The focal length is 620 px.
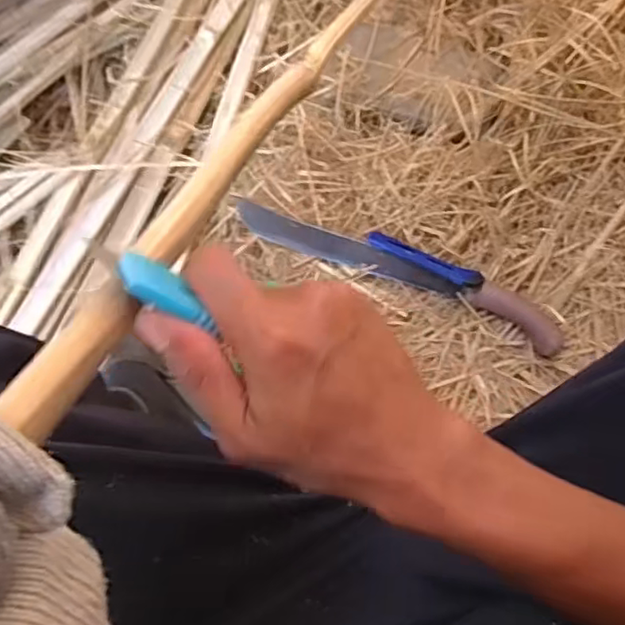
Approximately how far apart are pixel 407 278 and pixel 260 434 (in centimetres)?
49.5

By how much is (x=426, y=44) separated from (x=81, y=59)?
1.385 ft

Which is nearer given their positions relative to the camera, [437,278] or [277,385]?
[277,385]

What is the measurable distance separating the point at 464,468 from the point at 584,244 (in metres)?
0.525

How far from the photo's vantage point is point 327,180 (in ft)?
2.456

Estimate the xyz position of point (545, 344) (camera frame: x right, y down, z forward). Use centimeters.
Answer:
(27.2, 3.7, 68.5)

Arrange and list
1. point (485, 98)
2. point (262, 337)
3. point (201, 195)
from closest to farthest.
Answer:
point (262, 337), point (201, 195), point (485, 98)

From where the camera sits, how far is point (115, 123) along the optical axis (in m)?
0.770

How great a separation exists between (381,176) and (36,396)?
561 mm

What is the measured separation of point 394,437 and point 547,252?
0.510 metres

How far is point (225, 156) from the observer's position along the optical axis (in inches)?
12.20

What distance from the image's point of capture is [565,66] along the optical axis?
654 mm

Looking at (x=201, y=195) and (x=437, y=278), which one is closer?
(x=201, y=195)

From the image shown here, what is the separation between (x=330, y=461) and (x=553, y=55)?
1.925 ft

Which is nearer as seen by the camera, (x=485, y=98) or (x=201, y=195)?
(x=201, y=195)

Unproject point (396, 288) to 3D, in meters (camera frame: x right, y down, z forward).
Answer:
(0.104, -0.029, 0.733)

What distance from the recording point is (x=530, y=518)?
0.842 ft

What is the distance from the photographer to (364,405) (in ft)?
0.818

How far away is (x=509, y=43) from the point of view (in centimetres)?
66.4

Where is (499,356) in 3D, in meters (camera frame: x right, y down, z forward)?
(0.227, 0.052, 0.721)

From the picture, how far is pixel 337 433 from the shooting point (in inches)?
9.73

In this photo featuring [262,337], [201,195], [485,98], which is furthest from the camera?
[485,98]

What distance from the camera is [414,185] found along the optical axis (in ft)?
2.321
